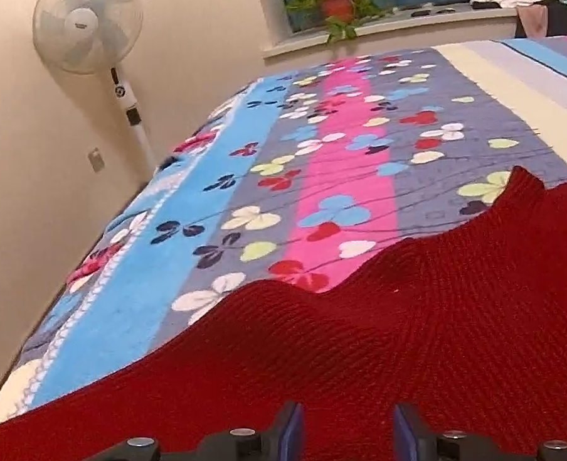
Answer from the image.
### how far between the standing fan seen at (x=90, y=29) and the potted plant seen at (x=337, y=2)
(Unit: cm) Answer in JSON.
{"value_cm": 101.0}

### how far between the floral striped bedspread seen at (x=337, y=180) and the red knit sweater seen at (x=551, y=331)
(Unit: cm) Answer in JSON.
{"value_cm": 35.7}

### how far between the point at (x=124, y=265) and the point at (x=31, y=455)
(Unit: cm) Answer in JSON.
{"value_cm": 26.9}

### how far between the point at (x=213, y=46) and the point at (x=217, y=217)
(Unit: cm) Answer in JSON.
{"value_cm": 147.9}

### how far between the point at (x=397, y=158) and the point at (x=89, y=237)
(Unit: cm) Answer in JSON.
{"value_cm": 146.5}

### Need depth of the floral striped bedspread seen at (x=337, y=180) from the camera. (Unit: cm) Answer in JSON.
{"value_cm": 56.2}

